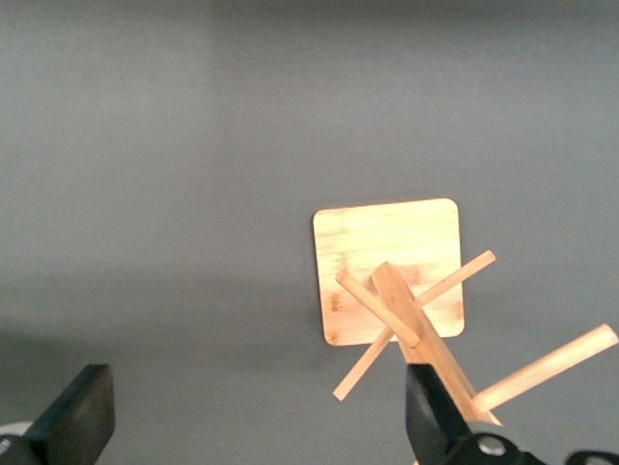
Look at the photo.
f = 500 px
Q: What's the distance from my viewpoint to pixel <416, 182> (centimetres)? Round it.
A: 57
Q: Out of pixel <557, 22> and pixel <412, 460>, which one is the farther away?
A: pixel <412, 460>
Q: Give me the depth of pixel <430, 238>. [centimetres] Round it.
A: 57
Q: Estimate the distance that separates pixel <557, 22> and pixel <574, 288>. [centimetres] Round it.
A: 30
